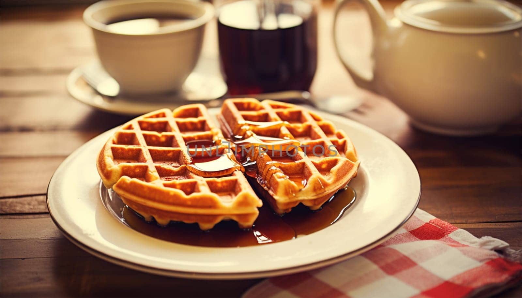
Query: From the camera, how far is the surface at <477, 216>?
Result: roughly 59.7cm
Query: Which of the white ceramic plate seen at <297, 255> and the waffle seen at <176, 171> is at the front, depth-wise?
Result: the white ceramic plate
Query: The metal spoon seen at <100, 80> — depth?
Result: roughly 80.1cm
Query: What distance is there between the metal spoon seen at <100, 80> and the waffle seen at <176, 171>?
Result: roughly 26.2cm
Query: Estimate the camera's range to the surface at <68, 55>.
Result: roughly 94.1cm
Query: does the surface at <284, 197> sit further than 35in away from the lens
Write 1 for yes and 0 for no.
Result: 0
